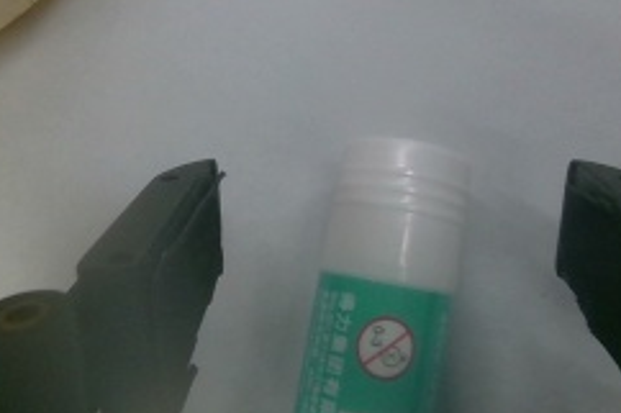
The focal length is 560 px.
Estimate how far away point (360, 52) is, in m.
0.132
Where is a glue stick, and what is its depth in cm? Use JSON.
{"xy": [388, 280], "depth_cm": 9.6}
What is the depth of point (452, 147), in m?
0.126
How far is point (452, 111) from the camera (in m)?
0.127
